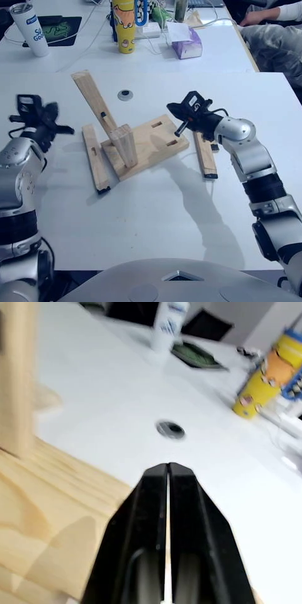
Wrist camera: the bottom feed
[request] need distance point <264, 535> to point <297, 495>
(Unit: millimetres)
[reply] Roughly 154 millimetres.
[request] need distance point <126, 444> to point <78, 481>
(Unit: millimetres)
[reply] Roughly 106 millimetres.
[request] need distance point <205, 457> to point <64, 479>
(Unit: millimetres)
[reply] Roughly 221 millimetres.
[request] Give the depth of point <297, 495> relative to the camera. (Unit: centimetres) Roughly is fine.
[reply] Roughly 33 centimetres.
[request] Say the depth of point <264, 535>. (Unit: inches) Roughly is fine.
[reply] Roughly 9 inches.
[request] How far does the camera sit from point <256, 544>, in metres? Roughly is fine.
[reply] Roughly 0.23 metres.
